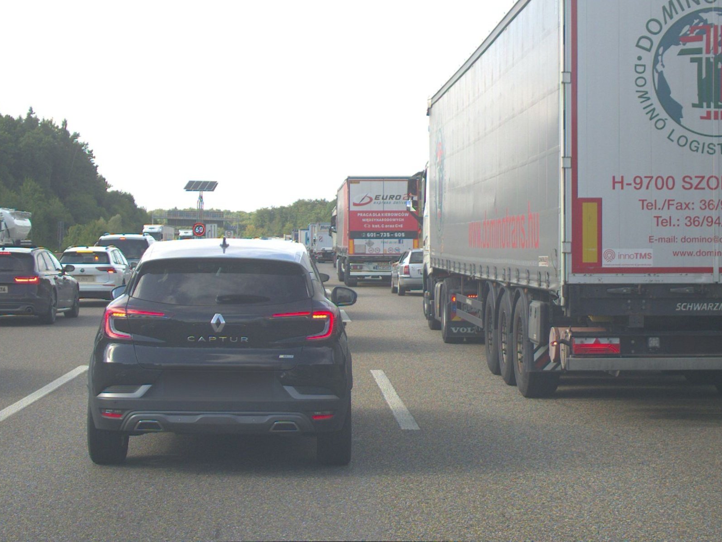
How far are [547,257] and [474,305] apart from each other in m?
10.7

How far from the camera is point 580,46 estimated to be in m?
12.5

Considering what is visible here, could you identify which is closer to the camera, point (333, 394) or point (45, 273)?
point (333, 394)

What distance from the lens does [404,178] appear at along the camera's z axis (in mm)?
54949

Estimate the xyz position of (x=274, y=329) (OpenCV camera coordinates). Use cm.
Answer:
(-56, 37, 994)

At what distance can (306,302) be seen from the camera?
1012 centimetres

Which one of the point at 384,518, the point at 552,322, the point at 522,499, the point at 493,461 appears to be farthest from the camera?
the point at 552,322

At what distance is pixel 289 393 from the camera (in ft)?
32.5

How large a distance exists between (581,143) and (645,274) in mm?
1174

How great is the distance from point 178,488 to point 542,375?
20.5 ft

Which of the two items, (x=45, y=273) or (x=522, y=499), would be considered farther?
(x=45, y=273)

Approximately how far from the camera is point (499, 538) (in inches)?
323

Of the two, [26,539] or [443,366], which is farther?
[443,366]

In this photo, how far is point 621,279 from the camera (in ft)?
41.6

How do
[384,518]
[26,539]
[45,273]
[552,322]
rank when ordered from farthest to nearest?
[45,273] > [552,322] > [384,518] > [26,539]

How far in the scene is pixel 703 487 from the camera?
1004 cm

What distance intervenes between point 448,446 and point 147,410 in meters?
2.90

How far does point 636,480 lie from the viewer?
10271 millimetres

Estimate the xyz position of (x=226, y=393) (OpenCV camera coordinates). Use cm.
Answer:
(-86, 78, 993)

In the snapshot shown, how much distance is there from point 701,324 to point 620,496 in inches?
217

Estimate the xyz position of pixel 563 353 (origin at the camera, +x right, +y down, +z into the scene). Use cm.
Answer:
(195, 79, 1493)

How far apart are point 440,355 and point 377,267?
1331 inches

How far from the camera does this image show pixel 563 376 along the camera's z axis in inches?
587
